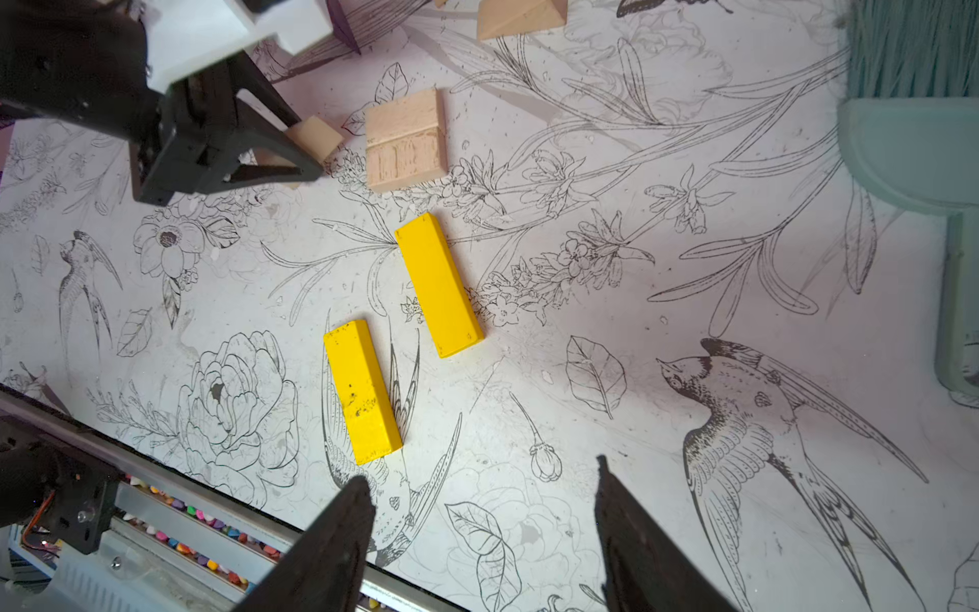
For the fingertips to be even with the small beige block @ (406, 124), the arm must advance 216 millimetres.
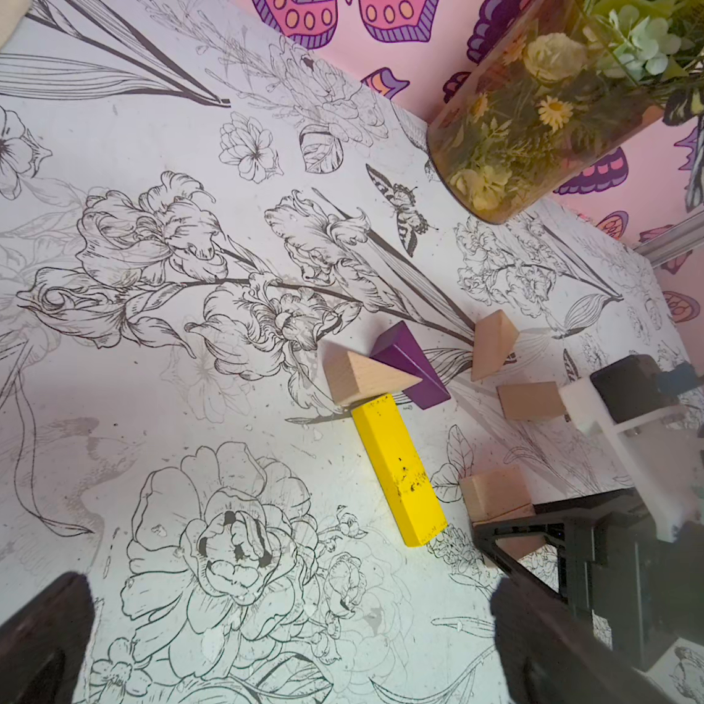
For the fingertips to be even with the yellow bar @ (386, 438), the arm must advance 163 millimetres.
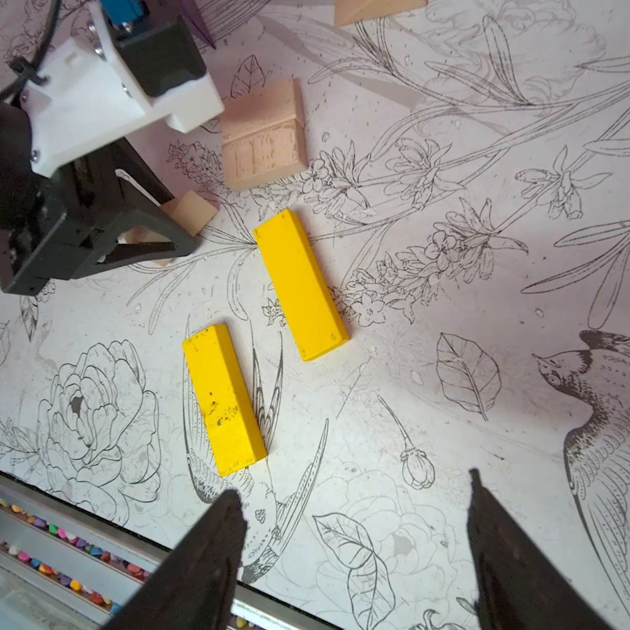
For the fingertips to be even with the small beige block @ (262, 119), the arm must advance 212 millimetres.
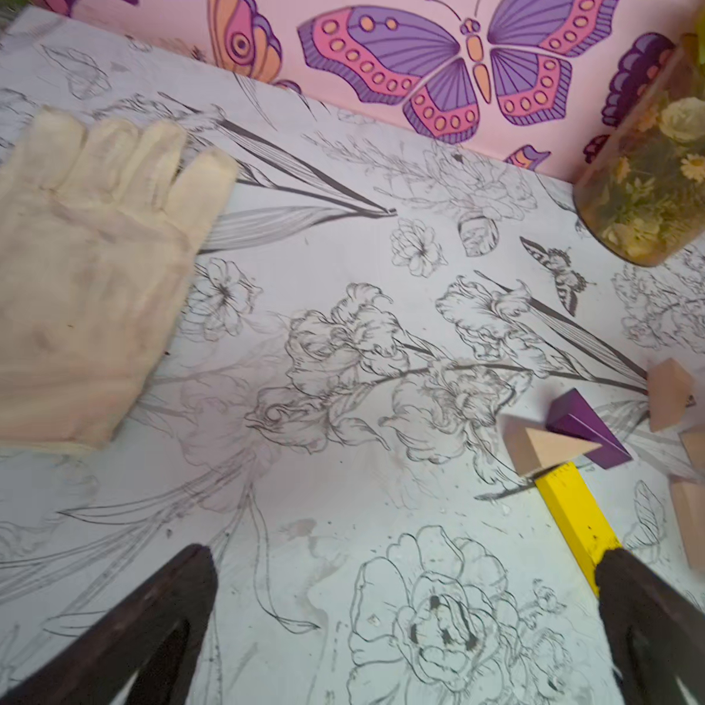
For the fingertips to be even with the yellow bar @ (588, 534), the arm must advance 123 millimetres.
